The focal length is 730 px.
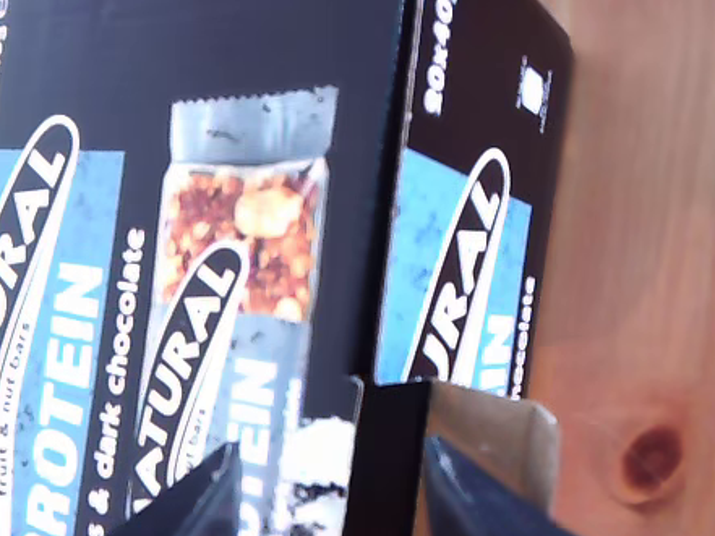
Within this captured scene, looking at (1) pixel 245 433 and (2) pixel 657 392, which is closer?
(1) pixel 245 433

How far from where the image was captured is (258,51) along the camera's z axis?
14.5 cm

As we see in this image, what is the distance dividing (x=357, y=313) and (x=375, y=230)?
1.5 cm

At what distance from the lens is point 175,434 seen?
0.482 feet

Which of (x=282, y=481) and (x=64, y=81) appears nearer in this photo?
(x=282, y=481)

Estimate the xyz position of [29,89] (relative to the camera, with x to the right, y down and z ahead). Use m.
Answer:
(-0.083, -0.045, 0.184)

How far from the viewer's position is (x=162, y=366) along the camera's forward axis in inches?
5.92

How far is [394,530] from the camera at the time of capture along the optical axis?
0.14 metres

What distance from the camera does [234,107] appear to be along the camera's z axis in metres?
0.15

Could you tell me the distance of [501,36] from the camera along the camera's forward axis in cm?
16.2

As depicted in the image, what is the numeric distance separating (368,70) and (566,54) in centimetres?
8.9

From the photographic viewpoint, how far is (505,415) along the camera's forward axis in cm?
13.5

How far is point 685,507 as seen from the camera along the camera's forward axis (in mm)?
182

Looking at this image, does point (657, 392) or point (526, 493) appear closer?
point (526, 493)

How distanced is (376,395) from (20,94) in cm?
12.5

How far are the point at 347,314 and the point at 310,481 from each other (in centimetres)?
3.1

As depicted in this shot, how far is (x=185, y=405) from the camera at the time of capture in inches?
5.75

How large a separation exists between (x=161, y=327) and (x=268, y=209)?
0.118 feet

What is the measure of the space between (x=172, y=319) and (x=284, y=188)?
1.48 inches

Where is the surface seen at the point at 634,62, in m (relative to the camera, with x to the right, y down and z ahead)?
(0.071, -0.053, 0.199)

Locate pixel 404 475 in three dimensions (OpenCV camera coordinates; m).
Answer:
(0.009, 0.040, 0.141)
